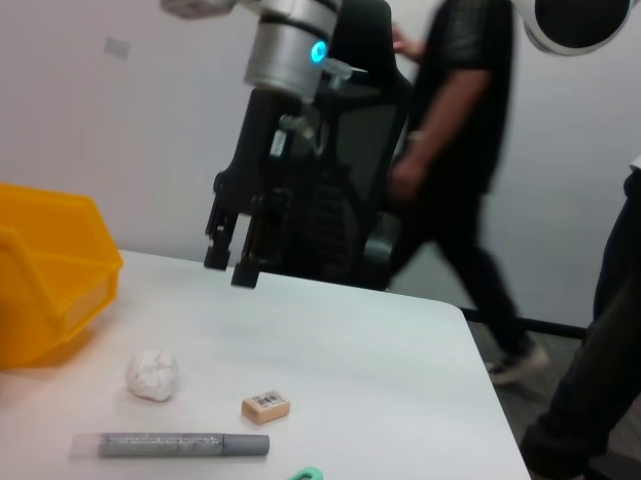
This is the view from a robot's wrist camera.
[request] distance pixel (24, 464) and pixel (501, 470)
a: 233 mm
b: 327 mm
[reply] b
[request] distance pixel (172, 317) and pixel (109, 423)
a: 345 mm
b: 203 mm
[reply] b
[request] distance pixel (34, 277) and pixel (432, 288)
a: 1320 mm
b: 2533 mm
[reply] b
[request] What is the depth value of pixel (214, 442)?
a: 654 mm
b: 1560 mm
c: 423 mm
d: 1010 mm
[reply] c
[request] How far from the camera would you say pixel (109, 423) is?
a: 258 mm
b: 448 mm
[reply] b
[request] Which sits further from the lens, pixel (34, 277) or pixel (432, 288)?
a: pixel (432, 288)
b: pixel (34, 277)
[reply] a
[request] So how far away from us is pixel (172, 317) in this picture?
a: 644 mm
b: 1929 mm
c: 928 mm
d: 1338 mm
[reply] a
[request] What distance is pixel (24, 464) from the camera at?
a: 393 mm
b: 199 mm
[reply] a
